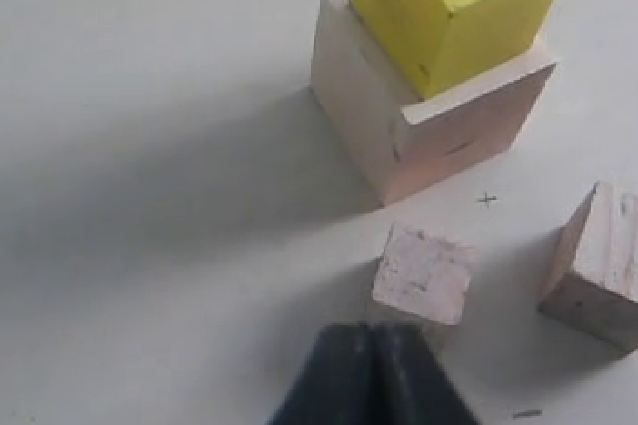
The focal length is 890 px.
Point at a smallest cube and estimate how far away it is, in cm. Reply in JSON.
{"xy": [424, 271], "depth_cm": 38.3}
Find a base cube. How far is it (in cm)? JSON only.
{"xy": [404, 140], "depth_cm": 38.4}
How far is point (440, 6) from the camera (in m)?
0.333
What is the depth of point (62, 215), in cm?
41.8
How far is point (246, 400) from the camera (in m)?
0.388
